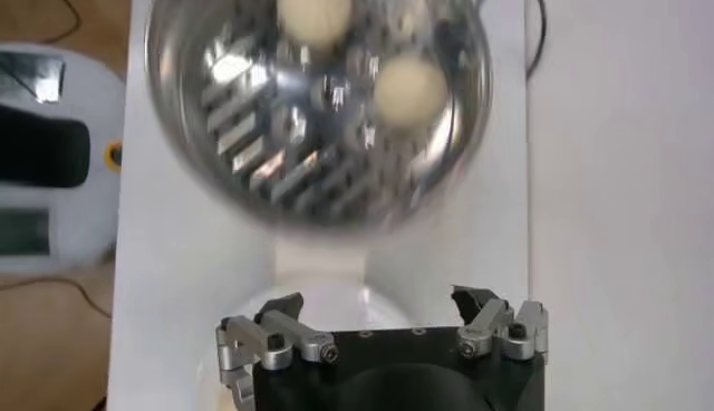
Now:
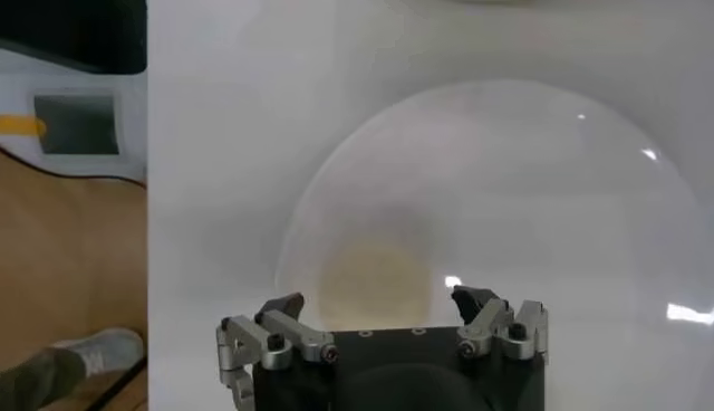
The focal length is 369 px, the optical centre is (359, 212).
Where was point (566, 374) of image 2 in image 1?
out of view
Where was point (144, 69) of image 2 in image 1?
[84, 181]
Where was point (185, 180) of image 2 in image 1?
[133, 331]
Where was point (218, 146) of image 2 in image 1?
[155, 310]
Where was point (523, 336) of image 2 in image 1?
on the gripper
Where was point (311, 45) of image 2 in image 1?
[213, 251]
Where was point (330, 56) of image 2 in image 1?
[223, 257]
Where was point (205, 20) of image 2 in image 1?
[150, 238]
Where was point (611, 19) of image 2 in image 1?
[377, 233]
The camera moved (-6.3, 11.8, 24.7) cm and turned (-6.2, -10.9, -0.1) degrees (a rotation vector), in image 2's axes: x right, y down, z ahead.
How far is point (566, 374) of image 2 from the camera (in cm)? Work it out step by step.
In image 1: out of view, so can't triangulate
Estimated depth ≈ 28.0 cm
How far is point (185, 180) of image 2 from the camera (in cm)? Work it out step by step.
In image 1: (133, 331)
Lens distortion: small
With the camera's turn undone = (133, 331) rotated by (6.2, 10.9, 0.1) degrees = (225, 280)
Parallax in y = 280 - 180 = 100 px
Pixels from centre = 280 - 212 = 68 px
Depth = (focal length × move down - pixels from centre × move ahead) / parallax = (369 × 11.8 - 68 × 24.7) / 100 = (4354.2 - 1679.6) / 100 = 2674.6 / 100 = 26.7 cm
